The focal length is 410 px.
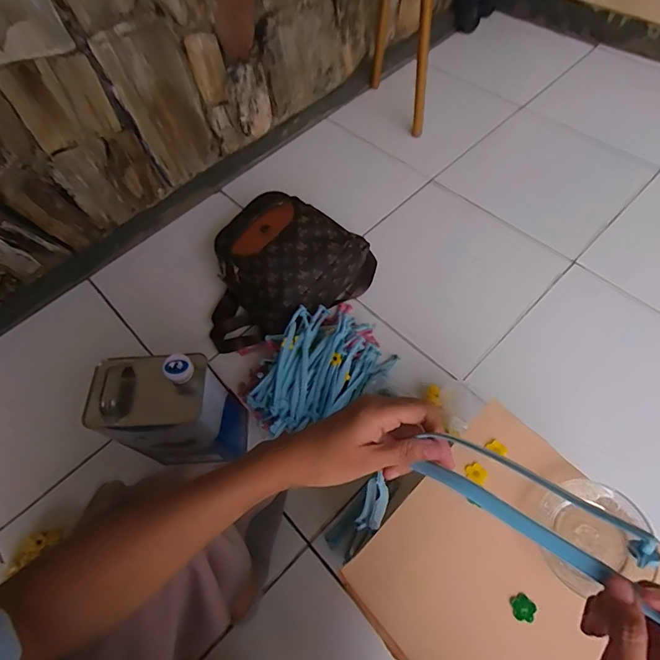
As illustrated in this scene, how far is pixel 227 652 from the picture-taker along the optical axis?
613 millimetres

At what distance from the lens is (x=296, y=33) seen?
988 millimetres

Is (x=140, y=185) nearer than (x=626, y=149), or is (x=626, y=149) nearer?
(x=140, y=185)

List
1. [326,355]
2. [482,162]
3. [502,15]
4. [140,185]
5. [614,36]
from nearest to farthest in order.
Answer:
[326,355], [140,185], [482,162], [614,36], [502,15]

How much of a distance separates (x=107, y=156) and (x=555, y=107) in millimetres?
1164

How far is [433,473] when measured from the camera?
0.29m

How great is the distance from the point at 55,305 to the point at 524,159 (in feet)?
4.00

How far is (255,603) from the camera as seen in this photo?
0.64 metres

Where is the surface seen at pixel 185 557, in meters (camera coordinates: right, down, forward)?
(-0.104, 0.163, 0.296)

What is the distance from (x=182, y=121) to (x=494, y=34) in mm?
1028

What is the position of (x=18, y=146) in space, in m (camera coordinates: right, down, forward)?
(-0.564, -0.334, 0.752)

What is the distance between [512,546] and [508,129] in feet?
3.52

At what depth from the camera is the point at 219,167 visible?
3.483 ft

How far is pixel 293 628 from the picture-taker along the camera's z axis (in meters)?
0.63

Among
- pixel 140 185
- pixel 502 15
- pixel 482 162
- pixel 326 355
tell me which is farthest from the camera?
pixel 502 15

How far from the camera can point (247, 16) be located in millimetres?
891

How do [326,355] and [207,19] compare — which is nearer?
[326,355]

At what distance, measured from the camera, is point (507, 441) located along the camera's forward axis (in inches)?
20.06

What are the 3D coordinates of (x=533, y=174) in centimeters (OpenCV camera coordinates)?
(52.8, -40.4, 107.7)

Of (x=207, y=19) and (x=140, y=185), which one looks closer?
(x=207, y=19)

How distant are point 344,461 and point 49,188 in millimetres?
865

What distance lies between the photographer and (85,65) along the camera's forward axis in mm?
748

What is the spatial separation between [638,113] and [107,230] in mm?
1429
